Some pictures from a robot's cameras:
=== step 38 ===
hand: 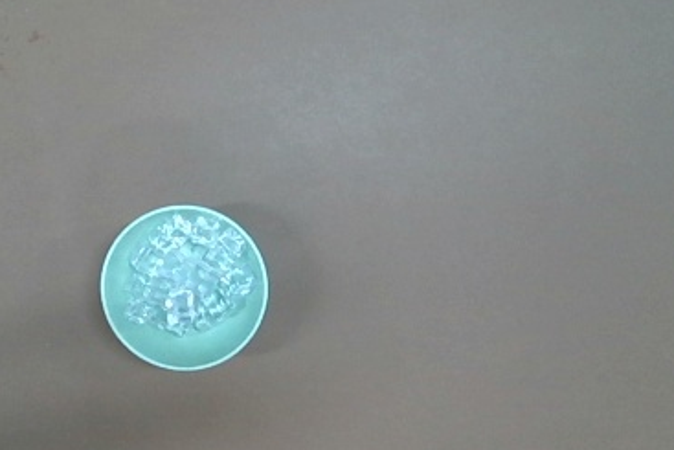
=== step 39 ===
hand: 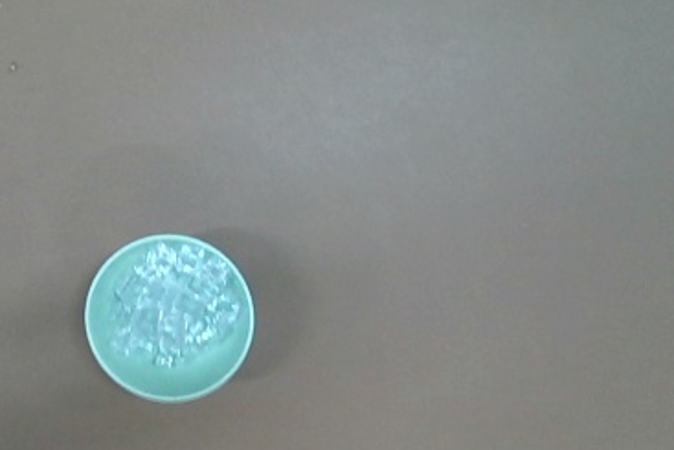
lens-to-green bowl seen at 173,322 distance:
0.589 meters
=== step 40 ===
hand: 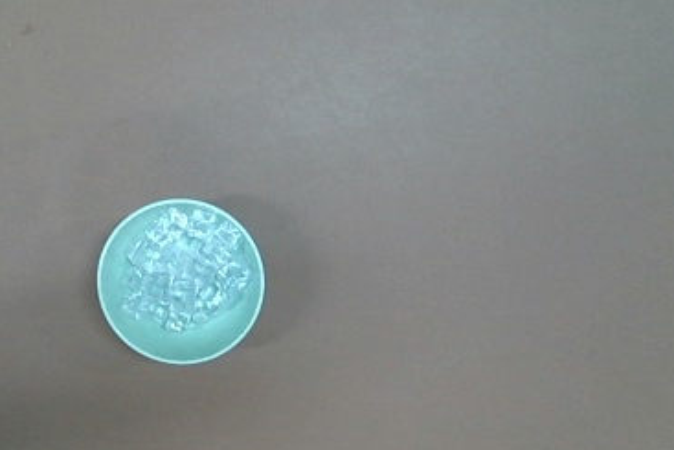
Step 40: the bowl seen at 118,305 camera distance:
0.589 meters
